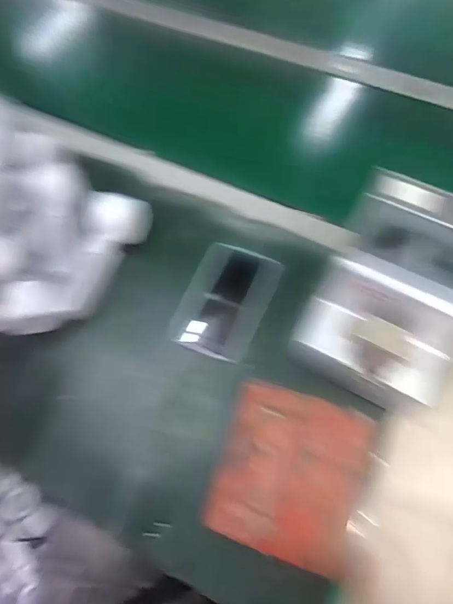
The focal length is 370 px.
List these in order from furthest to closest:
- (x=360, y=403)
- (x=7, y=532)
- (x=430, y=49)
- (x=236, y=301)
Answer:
(x=430, y=49), (x=7, y=532), (x=236, y=301), (x=360, y=403)

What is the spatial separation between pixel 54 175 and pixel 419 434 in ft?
1.701

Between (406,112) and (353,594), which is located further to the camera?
(406,112)

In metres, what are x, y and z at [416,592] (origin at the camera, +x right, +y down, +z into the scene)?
(0.171, 0.262, 0.335)

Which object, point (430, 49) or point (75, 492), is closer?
point (75, 492)

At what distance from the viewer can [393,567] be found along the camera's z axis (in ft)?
1.138

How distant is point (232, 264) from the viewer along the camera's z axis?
47.1 cm

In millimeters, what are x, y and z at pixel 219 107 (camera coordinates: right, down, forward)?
(-12, -303, 580)

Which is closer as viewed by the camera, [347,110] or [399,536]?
[399,536]

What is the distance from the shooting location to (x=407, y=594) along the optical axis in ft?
1.102

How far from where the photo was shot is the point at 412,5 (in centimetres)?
110.2

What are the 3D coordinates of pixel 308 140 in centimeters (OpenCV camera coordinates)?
(13.6, -26.7, 61.5)

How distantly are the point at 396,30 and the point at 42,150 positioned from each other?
1.211 m

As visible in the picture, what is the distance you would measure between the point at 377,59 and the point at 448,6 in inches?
8.45

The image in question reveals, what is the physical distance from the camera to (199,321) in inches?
17.49

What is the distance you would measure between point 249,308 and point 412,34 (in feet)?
3.979

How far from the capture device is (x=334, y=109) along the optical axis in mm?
592

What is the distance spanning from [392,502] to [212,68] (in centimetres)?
61.3

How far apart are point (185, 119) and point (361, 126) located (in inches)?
11.06

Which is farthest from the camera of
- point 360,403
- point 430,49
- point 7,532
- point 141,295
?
point 430,49

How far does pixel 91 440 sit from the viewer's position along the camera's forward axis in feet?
1.560

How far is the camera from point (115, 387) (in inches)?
20.12

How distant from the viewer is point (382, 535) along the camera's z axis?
358 millimetres
